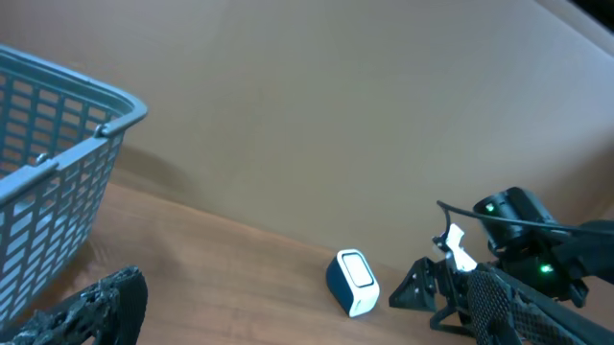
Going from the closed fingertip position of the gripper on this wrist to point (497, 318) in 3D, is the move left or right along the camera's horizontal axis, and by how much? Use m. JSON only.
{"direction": "right", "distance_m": 0.048}

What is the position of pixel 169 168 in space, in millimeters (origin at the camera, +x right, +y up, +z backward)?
(-325, 12, -731)

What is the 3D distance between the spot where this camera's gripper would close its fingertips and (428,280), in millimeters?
360

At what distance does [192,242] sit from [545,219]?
2.015 feet

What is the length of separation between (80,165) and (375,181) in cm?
62.4

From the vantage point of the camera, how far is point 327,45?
0.649 m

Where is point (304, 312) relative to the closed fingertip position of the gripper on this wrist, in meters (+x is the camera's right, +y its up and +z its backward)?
(-0.005, -0.245, -0.525)

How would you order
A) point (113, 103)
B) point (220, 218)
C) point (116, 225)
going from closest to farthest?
1. point (113, 103)
2. point (116, 225)
3. point (220, 218)

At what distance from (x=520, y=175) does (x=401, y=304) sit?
0.627 metres

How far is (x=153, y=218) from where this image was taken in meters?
0.682

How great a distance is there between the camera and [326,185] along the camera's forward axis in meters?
0.787

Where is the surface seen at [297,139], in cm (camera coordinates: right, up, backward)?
(-2.3, 7.9, -73.0)

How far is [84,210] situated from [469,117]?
2.596 ft

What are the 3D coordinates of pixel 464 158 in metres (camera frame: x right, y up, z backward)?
(0.401, 0.038, -0.791)

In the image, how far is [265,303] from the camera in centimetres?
60.0

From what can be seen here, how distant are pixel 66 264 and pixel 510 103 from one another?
3.131 ft

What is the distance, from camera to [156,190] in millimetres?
752

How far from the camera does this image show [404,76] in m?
0.691

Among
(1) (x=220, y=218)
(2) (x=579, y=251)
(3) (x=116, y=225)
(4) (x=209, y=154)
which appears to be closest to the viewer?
(2) (x=579, y=251)

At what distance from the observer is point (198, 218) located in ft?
2.440

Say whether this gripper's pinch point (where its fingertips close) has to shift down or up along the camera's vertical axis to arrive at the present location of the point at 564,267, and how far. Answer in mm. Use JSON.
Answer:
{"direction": "down", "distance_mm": 65}

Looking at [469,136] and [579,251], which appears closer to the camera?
[579,251]

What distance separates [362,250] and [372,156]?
0.938 feet

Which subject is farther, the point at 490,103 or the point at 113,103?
the point at 490,103

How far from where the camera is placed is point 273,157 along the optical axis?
29.26 inches

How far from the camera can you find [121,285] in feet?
0.269

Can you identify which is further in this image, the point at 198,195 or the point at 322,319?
the point at 198,195
